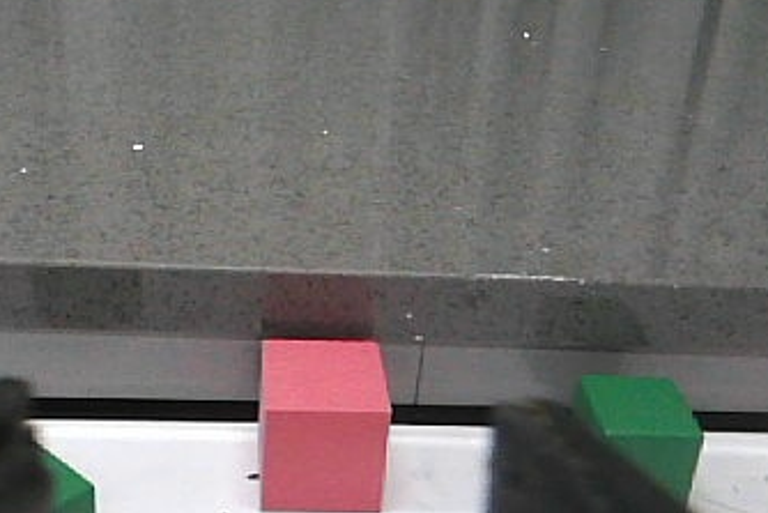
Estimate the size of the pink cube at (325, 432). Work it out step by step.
Physical span ≈ 8.1 cm
Edges: (325, 341), (325, 509)
Span in the image = 509 − 341 = 168 px
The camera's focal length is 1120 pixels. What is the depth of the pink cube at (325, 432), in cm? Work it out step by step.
Distance = focal length × physical span ÷ span in the image = 1120 × 8.1 ÷ 168 = 54.0 cm
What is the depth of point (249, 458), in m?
0.581
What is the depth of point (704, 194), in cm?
67.9
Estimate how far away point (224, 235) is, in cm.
59.7
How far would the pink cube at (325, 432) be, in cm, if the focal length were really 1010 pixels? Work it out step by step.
Distance = focal length × physical span ÷ span in the image = 1010 × 8.1 ÷ 168 = 48.7 cm
